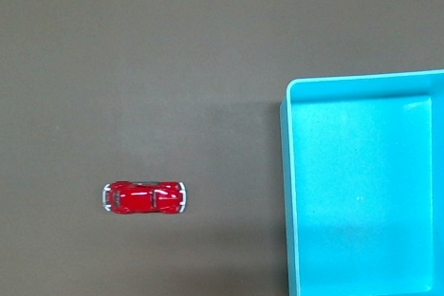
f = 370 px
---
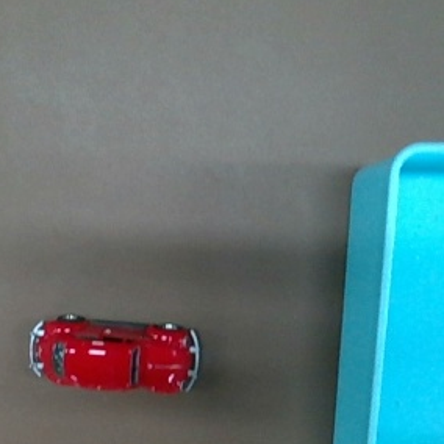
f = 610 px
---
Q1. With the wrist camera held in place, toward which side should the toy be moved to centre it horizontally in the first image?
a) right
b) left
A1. a) right

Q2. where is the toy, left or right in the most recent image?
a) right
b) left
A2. b) left

